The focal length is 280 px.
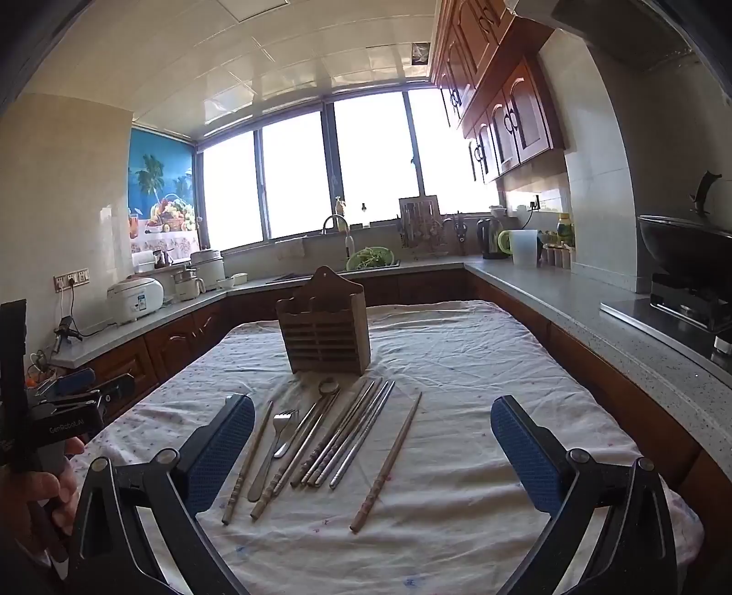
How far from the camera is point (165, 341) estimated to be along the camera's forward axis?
3.548 feet

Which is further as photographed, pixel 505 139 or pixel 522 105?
pixel 505 139

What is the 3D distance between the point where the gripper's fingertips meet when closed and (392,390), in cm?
30.1

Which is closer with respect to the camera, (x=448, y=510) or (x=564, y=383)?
(x=448, y=510)

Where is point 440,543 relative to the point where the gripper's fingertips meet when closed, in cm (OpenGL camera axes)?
(5.2, -14.1, -3.0)

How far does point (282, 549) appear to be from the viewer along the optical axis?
16.3 centimetres

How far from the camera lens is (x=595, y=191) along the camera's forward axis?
1.988 ft

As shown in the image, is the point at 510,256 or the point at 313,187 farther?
the point at 313,187

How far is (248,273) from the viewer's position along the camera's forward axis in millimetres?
2157

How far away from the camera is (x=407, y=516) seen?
19.3cm

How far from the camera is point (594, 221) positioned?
0.65 meters

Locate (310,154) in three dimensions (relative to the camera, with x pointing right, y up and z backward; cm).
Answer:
(-51.5, 133.8, -205.4)

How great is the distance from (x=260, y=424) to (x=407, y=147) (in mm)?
2231

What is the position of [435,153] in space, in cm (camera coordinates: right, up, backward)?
(50.8, 128.2, -194.3)

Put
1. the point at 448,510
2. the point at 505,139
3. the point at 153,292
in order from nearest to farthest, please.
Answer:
the point at 448,510, the point at 505,139, the point at 153,292

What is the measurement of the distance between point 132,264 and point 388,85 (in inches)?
92.97

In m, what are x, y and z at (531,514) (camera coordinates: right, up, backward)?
(0.132, -0.166, -0.161)

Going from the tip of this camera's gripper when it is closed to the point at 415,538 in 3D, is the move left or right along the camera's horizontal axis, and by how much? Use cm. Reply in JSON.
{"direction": "right", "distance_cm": 3.3}

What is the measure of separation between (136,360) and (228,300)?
31.74 inches

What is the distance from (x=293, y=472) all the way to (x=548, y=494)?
0.28 m

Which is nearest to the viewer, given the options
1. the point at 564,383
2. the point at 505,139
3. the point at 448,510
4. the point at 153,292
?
the point at 448,510

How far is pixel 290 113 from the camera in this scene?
191.9 centimetres

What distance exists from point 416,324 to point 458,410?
370 mm

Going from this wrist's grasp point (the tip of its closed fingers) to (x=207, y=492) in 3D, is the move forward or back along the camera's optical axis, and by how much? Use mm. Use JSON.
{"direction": "back", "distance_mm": 68}

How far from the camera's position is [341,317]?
458 mm

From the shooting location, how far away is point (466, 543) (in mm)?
153

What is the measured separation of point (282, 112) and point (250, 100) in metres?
0.34
